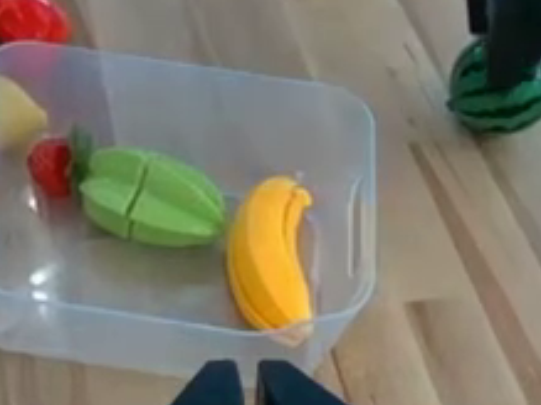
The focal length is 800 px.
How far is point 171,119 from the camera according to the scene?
468 millimetres

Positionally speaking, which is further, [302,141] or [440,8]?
[440,8]

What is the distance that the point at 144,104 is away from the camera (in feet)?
1.509

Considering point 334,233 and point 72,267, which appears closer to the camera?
point 72,267

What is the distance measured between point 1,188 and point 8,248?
4.3cm

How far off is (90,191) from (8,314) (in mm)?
86

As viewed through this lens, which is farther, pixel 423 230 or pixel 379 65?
pixel 379 65

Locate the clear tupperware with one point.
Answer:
(339, 144)

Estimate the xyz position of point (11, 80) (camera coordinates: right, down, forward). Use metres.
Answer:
(-0.143, -0.067, 0.434)

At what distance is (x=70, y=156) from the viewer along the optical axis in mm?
445

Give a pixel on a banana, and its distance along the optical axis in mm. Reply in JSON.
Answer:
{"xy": [270, 250], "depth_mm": 404}

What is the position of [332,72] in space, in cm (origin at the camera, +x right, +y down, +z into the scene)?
(3.9, -8.6, 55.6)

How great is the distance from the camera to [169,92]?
0.455 meters

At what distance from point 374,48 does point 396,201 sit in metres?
0.140

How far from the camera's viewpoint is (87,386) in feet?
1.231

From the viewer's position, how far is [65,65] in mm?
439

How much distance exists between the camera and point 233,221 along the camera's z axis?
454mm

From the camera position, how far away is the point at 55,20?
49.2 cm

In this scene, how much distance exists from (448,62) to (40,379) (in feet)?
1.185
